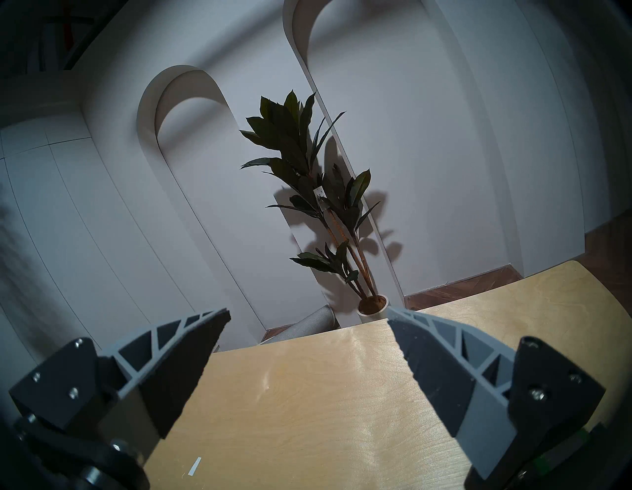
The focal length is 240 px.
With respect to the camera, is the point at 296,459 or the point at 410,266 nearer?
the point at 296,459

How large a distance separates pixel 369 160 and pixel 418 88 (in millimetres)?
502

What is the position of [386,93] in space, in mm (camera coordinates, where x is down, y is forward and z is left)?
(-876, 1321, -450)

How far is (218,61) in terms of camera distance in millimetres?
1276

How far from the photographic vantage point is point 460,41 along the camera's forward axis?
3.192 feet

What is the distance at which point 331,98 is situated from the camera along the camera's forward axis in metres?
1.405

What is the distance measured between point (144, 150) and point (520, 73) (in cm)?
242.8

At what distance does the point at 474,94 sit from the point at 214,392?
1736 mm

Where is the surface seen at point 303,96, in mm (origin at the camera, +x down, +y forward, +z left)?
(-805, 1258, 36)

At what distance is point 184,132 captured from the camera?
168.6 centimetres

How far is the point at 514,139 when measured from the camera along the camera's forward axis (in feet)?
3.552

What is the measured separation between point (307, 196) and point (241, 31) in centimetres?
103.6

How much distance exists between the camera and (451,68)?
117.0cm

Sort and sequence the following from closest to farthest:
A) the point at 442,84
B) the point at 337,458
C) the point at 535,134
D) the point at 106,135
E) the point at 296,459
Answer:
the point at 337,458
the point at 296,459
the point at 535,134
the point at 442,84
the point at 106,135

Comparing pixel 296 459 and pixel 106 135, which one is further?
pixel 106 135

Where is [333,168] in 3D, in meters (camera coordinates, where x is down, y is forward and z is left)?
(-0.416, 1.318, -0.129)

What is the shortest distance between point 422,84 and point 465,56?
289mm

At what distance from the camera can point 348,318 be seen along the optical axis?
1.757 meters

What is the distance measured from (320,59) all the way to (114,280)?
200.3 centimetres

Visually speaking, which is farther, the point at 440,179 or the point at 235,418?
the point at 440,179

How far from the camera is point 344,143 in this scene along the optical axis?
149.2 cm

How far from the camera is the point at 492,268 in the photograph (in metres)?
1.548

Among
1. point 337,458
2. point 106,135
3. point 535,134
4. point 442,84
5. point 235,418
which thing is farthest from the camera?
point 106,135
